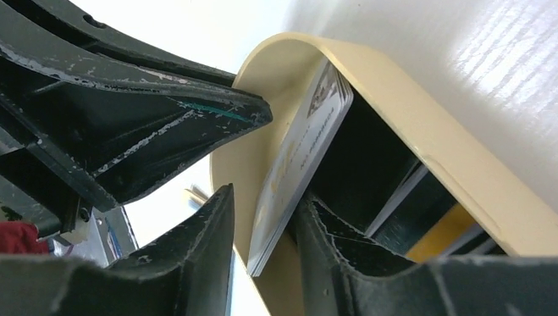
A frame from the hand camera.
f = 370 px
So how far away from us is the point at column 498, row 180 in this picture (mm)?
101 millimeters

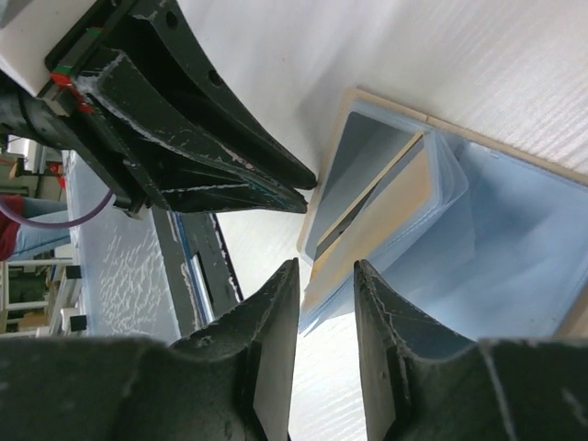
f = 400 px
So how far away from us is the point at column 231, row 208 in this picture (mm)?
236 millimeters

